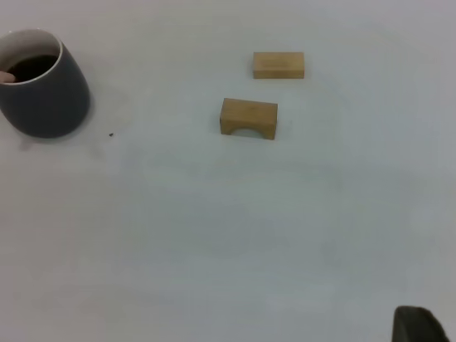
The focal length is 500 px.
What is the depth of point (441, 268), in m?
0.499
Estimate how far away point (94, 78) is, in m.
0.606
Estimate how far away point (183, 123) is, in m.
0.577
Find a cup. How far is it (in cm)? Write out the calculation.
Position in the image: (46, 99)
Opposite edges: (45, 31), (45, 138)
Apparent span = 138 - 31 = 107 px
Actual span ≈ 11.1 cm
Distance = focal length × actual span / apparent span = 500 × 11.1 / 107 = 51.9 cm
